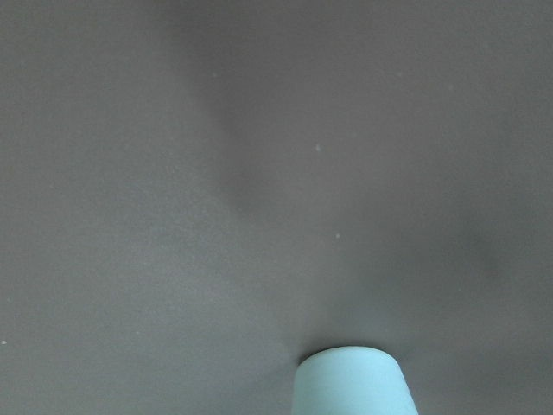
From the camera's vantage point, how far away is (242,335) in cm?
20.3

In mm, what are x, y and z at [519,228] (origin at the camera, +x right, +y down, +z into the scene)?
(92, 7, 153)

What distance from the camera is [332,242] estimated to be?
15.6 cm

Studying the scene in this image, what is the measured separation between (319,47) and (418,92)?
32 mm

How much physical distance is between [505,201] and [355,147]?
6.1cm

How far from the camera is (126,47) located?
0.10 m

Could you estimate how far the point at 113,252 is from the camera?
15.9 cm

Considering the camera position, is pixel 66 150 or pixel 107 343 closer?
pixel 66 150

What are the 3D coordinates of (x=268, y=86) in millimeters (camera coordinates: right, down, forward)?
(-2, -34, 112)

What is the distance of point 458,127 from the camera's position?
0.12 meters

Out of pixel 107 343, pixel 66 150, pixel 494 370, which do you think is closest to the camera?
pixel 66 150

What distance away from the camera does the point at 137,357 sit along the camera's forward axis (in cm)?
21.7

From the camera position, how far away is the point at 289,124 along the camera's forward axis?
0.12 meters

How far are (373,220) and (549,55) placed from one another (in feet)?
0.24

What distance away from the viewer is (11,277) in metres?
0.17

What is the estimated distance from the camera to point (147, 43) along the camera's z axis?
0.340ft

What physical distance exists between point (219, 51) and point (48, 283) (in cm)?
12.9

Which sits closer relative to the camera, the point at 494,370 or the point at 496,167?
the point at 496,167

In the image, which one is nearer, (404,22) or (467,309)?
(404,22)

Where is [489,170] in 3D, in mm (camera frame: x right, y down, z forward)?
(71, -13, 133)

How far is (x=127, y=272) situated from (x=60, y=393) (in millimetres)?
139

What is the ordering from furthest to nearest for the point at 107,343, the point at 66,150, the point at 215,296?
the point at 107,343 > the point at 215,296 > the point at 66,150

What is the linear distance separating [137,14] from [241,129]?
0.04m
